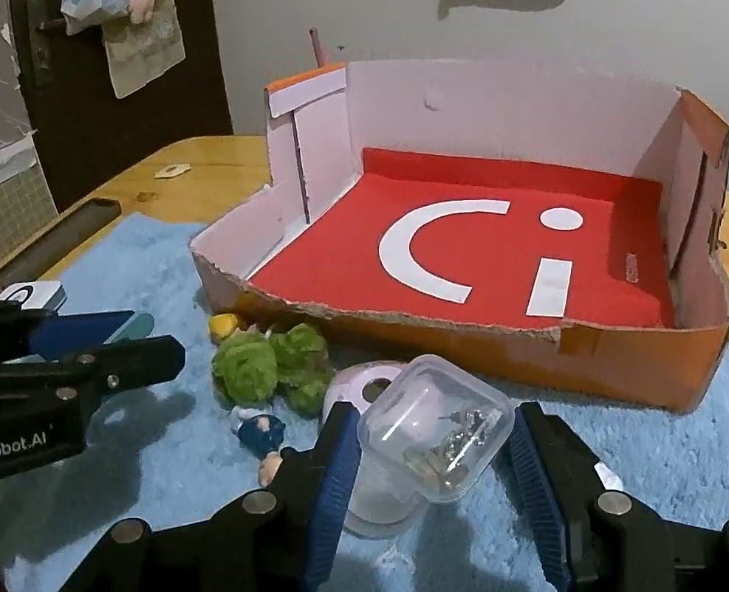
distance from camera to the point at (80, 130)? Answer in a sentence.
The point at (80, 130) lies at roughly 1.079 m from the camera.
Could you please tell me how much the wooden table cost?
I can't tell from the photo how much the table cost.
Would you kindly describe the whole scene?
A black robotic gripper is in the foreground, with a small clear plastic container holding shiny little items between its jaws. Behind it, an open cardboard box with a red bottom and white shapes sits on a blue cloth over a wooden table, with fuzzy green objects and a small figurine nearby. A dark door and a pale wall are in the background.
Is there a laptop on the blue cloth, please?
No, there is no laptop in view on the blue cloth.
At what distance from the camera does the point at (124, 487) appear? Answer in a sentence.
The camera's distance to the point at (124, 487) comes out to 0.178 m.
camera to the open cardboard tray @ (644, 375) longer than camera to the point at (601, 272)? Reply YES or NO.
NO
